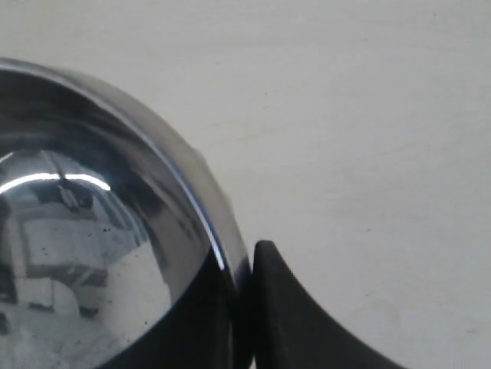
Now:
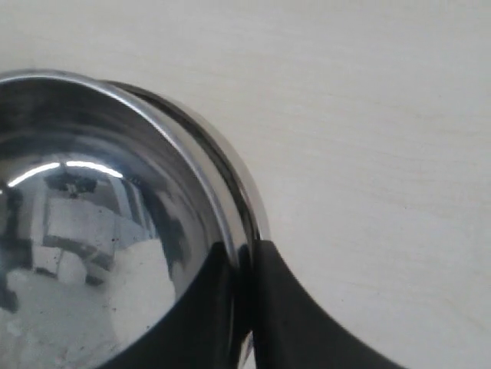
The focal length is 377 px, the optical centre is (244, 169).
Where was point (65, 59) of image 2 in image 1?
out of view
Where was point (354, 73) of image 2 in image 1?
hidden
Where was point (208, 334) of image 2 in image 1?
on the gripper
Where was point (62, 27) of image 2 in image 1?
out of view
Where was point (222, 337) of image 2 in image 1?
on the gripper
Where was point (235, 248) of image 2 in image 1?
on the gripper
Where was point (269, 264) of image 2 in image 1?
on the gripper
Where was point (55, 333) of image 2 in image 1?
out of view
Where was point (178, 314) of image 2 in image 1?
on the gripper
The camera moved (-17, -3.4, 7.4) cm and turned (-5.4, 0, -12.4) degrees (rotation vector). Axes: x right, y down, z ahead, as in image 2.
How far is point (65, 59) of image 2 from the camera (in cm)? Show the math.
Same point in image 1: out of view, so can't triangulate
Estimated depth ≈ 22.1 cm
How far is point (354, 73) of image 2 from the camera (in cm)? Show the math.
Same point in image 1: hidden, so can't triangulate
Estimated depth ≈ 17.9 cm
